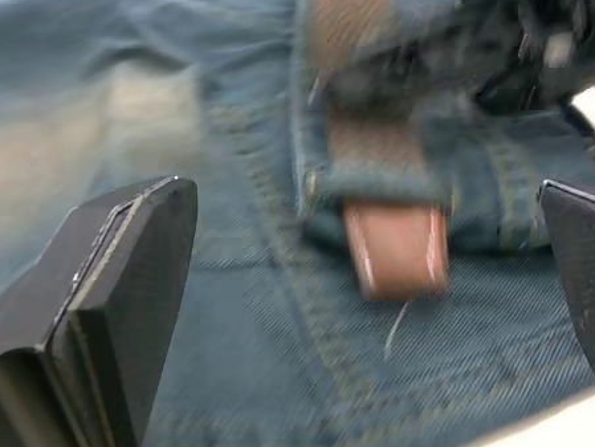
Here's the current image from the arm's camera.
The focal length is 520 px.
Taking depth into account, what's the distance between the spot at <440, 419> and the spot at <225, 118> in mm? Approx. 157 mm.
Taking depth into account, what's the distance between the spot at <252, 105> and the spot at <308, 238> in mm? Approx. 91 mm.
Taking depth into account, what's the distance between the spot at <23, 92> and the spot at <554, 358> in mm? Approx. 256 mm.
